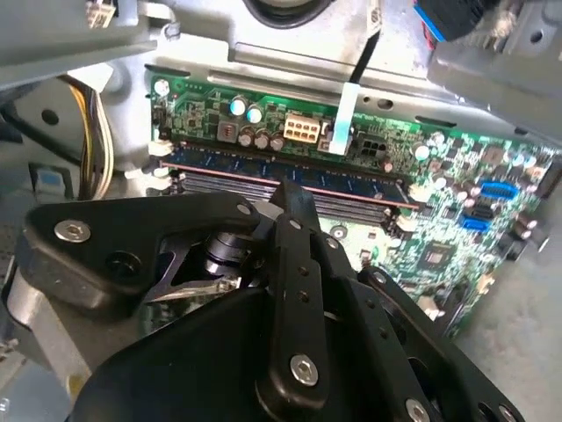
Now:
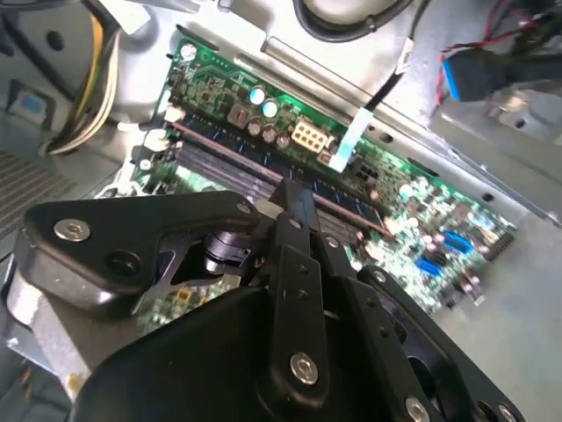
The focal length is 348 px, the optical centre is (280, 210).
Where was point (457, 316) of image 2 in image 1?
[523, 267]
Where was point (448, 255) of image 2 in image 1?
[493, 205]
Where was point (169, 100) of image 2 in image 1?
[160, 138]
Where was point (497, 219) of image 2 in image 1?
[539, 151]
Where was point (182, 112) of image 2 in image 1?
[170, 147]
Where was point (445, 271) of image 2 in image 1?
[495, 222]
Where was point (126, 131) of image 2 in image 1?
[134, 178]
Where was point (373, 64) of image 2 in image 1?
[348, 33]
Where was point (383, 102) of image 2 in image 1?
[370, 68]
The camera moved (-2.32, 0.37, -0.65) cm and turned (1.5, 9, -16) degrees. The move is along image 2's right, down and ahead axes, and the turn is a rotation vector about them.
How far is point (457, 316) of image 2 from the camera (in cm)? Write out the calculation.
Same point in image 1: (523, 267)
Lens distortion: small
Corrected for the turn = (523, 267) rotated by (-1.5, -9, 16) degrees = (428, 324)
Disparity in x = 428 - 457 = -29 px
Pixels from centre = 428 - 280 = 148 px
Depth = (focal length * move right - pixels from centre * move ahead) / disparity = (348 * (-2.32) - 148 * (-0.65)) / (-29) = (-807.36 - (-96.2)) / (-29) = -711.16 / (-29) = 24.5 cm
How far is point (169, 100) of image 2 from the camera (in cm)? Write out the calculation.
Same point in image 1: (160, 138)
Lens distortion: small
Corrected for the turn = (160, 138) rotated by (-1.5, -9, 16) degrees = (122, 103)
Disparity in x = 122 - 169 = -47 px
Pixels from centre = 122 - 280 = -158 px
Depth = (focal length * move right - pixels from centre * move ahead) / disparity = (348 * (-2.32) - (-158) * (-0.65)) / (-47) = (-807.36 - 102.7) / (-47) = -910.06 / (-47) = 19.4 cm
